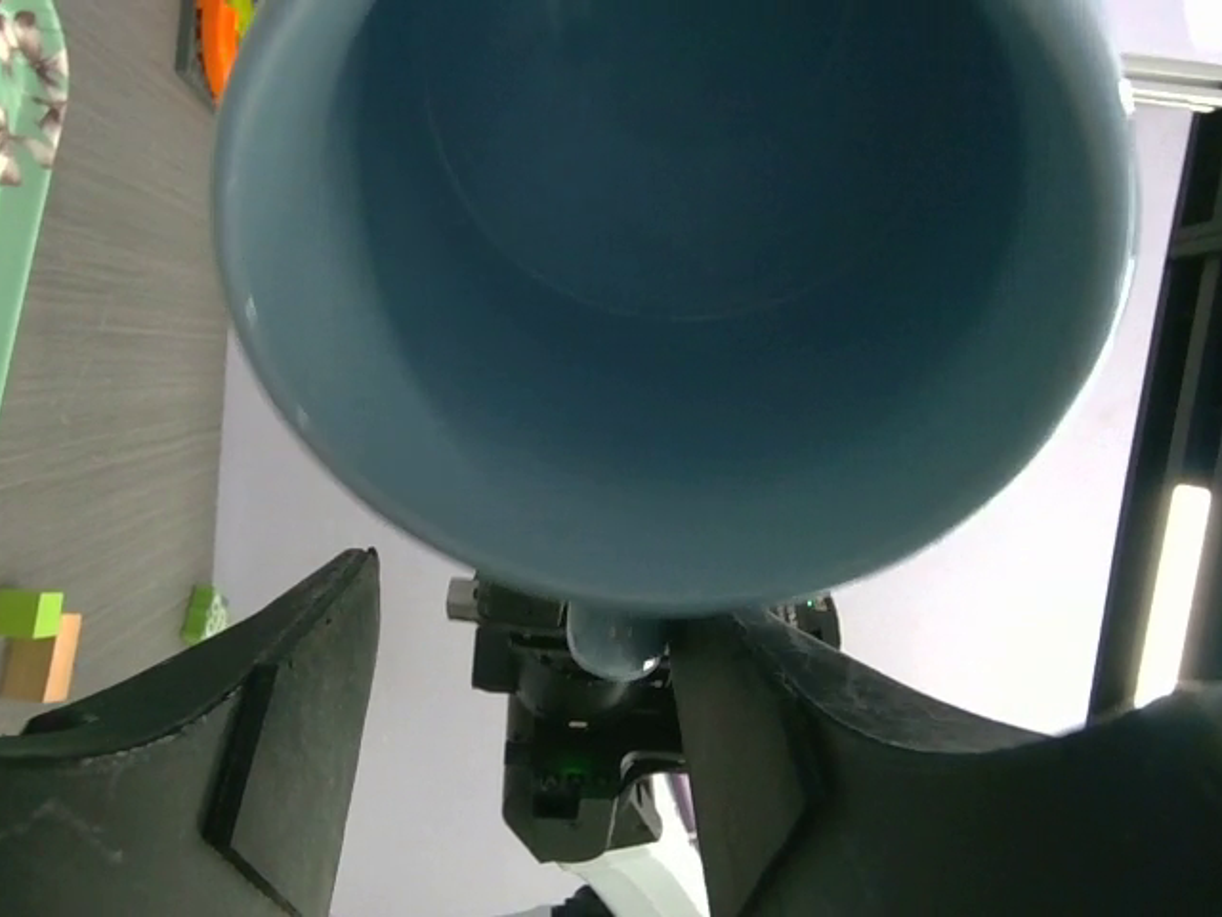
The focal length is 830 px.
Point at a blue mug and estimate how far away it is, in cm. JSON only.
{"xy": [676, 256], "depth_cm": 13.1}
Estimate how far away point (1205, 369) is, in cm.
209.3
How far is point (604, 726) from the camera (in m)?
0.33
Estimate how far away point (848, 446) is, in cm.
10.5
